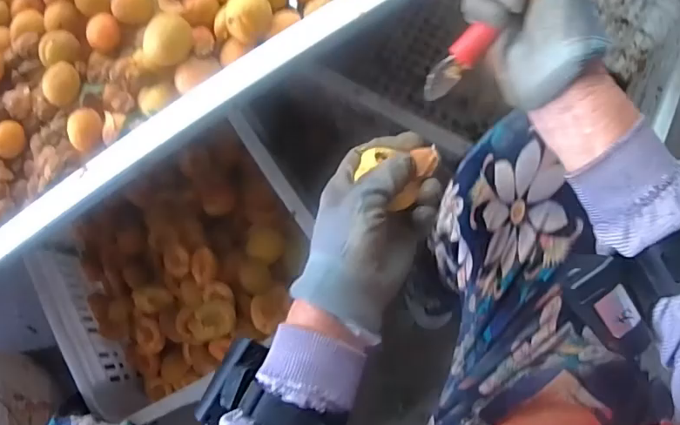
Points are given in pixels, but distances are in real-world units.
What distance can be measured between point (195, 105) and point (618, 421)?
17.00 inches

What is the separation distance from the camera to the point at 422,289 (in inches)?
26.26

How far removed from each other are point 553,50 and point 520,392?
0.851 feet

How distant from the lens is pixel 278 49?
1.356ft

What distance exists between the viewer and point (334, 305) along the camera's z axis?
1.055 feet

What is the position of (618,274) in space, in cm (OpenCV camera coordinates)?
(16.1, 4.0, 28.0)

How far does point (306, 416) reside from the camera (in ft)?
1.029

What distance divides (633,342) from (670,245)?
0.066m

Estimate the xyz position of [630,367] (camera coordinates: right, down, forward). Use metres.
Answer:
(0.234, 0.132, 0.376)

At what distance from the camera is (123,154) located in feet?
1.367

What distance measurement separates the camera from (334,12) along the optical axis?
410 millimetres

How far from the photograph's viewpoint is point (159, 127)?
41.7 cm

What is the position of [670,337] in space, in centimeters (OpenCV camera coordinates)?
(20.4, 8.4, 28.2)

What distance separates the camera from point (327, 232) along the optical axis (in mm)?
345

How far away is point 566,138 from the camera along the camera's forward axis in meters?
0.291
